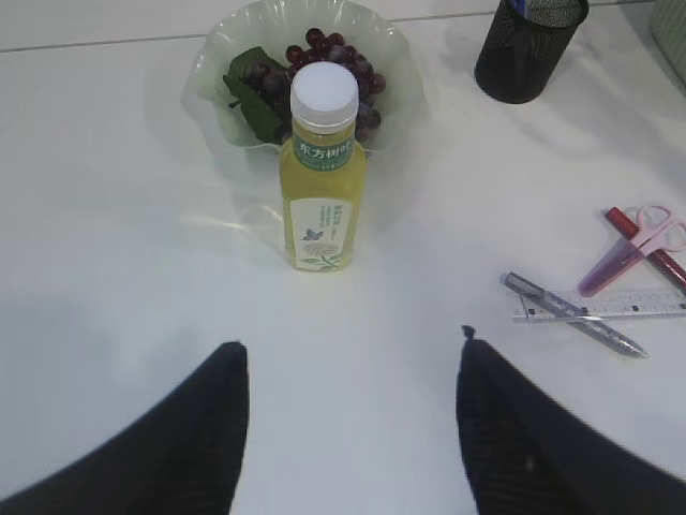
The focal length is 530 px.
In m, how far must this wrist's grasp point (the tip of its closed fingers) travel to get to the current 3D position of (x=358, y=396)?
0.321

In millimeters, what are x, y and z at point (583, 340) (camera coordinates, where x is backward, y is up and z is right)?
(-462, -88, 208)

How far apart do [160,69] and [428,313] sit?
387 mm

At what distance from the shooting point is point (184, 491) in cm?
7.7

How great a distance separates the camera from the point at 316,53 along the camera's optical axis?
54.9 cm

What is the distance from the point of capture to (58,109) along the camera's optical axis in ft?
1.776

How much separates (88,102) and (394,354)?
40.2cm

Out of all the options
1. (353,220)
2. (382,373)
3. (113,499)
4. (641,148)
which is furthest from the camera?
(641,148)

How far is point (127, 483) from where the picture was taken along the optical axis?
6.7 cm

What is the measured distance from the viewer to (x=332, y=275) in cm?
47.5

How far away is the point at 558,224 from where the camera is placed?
515mm

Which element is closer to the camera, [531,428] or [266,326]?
[531,428]

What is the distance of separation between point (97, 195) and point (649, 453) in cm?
52.4

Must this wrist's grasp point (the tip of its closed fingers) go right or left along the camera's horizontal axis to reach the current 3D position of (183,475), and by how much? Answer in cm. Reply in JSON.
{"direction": "left", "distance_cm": 2.5}

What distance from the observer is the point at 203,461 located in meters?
0.087

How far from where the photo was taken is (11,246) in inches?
18.45

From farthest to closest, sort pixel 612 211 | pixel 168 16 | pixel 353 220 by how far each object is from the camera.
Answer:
1. pixel 168 16
2. pixel 612 211
3. pixel 353 220

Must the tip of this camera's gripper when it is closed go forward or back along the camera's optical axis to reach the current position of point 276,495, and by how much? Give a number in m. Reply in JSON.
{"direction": "forward", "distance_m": 0.270}

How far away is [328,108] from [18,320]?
1.071ft

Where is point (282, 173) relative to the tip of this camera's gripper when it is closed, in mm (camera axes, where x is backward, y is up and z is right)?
(-244, 78, -45)

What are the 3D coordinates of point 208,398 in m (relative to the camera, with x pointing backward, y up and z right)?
(-0.091, -0.027, -0.023)

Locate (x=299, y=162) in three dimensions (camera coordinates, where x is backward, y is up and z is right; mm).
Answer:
(-350, 51, -29)

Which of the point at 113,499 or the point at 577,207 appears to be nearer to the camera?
the point at 113,499

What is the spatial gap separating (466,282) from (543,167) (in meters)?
0.161

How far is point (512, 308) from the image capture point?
471mm

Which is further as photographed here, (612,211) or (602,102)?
(602,102)

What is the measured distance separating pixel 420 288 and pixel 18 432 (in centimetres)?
33.8
